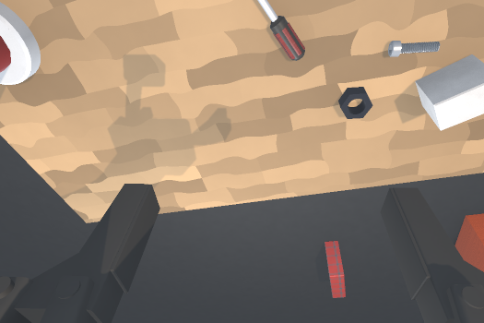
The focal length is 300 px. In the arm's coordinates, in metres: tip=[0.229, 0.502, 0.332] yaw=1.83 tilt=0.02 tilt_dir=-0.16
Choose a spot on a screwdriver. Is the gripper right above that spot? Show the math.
Screwdriver: pixel (277, 21)
Where the gripper would land: (274, 0)
Gap right in the image ≈ 0.003 m
Gap up in the image ≈ -0.014 m
Image right, in the arm's axes = (cos(yaw), sin(yaw)) = (cos(1.83), sin(1.83)) = (-0.256, 0.967)
Image up, in the arm's axes = (-sin(yaw), cos(yaw)) = (-0.967, -0.256)
Move = gap right × image right + gap up × image up = 0.003 × (-0.256, 0.967) + (-0.014) × (-0.967, -0.256) = (0.013, 0.006) m
New position = tip + move = (0.229, 0.502) + (0.013, 0.006) = (0.242, 0.508) m
Length of the move = √(0.013² + 0.006²) = 0.014 m
Lined up (within 0.02 m)? 0.014 < 0.02, so yes
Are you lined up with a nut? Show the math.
Nut: pixel (358, 109)
Where the gripper would land: (274, 0)
Gap right in the image ≈ 0.104 m
Gap up in the image ≈ -0.112 m
Image right, in the arm's axes = (cos(yaw), sin(yaw)) = (cos(1.83), sin(1.83)) = (-0.256, 0.967)
Image up, in the arm's axes = (-sin(yaw), cos(yaw)) = (-0.967, -0.256)
Move = gap right × image right + gap up × image up = 0.104 × (-0.256, 0.967) + (-0.112) × (-0.967, -0.256) = (0.082, 0.129) m
New position = tip + move = (0.229, 0.502) + (0.082, 0.129) = (0.311, 0.631) m
Length of the move = √(0.082² + 0.129²) = 0.153 m
Lined up (within 0.02 m)? 0.153 ≥ 0.02, so no
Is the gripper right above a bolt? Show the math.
Bolt: pixel (411, 47)
Where the gripper would land: (274, 0)
Gap right in the image ≈ 0.141 m
Gap up in the image ≈ -0.038 m
Image right, in the arm's axes = (cos(yaw), sin(yaw)) = (cos(1.83), sin(1.83)) = (-0.256, 0.967)
Image up, in the arm's axes = (-sin(yaw), cos(yaw)) = (-0.967, -0.256)
Move = gap right × image right + gap up × image up = 0.141 × (-0.256, 0.967) + (-0.038) × (-0.967, -0.256) = (0.001, 0.146) m
New position = tip + move = (0.229, 0.502) + (0.001, 0.146) = (0.230, 0.648) m
Length of the move = √(0.001² + 0.146²) = 0.146 m
Lined up (within 0.02 m)? 0.146 ≥ 0.02, so no
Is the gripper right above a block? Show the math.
Block: pixel (460, 91)
Where the gripper would land: (274, 0)
Gap right in the image ≈ 0.183 m
Gap up in the image ≈ -0.065 m
Image right, in the arm's axes = (cos(yaw), sin(yaw)) = (cos(1.83), sin(1.83)) = (-0.256, 0.967)
Image up, in the arm's axes = (-sin(yaw), cos(yaw)) = (-0.967, -0.256)
Move = gap right × image right + gap up × image up = 0.183 × (-0.256, 0.967) + (-0.065) × (-0.967, -0.256) = (0.016, 0.194) m
New position = tip + move = (0.229, 0.502) + (0.016, 0.194) = (0.245, 0.696) m
Length of the move = √(0.016² + 0.194²) = 0.195 m
Lined up (within 0.02 m)? 0.195 ≥ 0.02, so no
